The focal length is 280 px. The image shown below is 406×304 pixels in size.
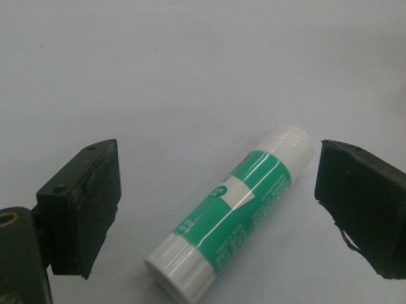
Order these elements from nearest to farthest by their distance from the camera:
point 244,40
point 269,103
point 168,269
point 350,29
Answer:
point 168,269 → point 269,103 → point 244,40 → point 350,29

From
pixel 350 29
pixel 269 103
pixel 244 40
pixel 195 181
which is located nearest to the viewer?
pixel 195 181

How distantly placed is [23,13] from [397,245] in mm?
262

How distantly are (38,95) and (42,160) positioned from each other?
0.048m

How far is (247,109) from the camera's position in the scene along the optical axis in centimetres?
18.1

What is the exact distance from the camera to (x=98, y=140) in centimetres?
15.1

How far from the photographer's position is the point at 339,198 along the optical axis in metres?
0.089

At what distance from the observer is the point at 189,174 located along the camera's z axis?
0.484 feet

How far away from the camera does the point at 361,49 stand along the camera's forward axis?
0.243m

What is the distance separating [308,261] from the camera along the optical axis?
0.131 meters

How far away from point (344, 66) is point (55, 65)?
0.709ft

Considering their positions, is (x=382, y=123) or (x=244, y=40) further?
(x=244, y=40)

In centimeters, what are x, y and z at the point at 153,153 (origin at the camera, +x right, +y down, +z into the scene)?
(-2.7, 0.1, 15.1)

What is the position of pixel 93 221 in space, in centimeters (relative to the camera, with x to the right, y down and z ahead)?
(-3.0, 1.9, 7.4)

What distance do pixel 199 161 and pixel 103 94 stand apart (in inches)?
2.96

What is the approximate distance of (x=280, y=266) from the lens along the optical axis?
0.128 m

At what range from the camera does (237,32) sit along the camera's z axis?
229mm

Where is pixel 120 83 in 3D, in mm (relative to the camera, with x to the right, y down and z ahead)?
(-53, -44, 177)

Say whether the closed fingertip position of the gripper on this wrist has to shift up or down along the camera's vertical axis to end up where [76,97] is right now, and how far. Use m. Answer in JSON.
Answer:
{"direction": "up", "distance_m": 0.036}

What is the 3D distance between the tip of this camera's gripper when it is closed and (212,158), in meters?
0.043

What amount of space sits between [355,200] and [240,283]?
6.4 centimetres

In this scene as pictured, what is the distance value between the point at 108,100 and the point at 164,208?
0.258ft

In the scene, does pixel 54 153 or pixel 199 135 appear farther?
pixel 199 135

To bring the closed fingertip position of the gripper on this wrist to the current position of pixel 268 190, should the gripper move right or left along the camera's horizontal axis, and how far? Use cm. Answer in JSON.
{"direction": "right", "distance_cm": 2.4}

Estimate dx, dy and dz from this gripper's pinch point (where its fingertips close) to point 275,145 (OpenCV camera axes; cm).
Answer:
(3.0, -0.5, 2.3)

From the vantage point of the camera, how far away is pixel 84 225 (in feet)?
0.223

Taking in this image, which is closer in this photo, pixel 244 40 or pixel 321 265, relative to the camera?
pixel 321 265
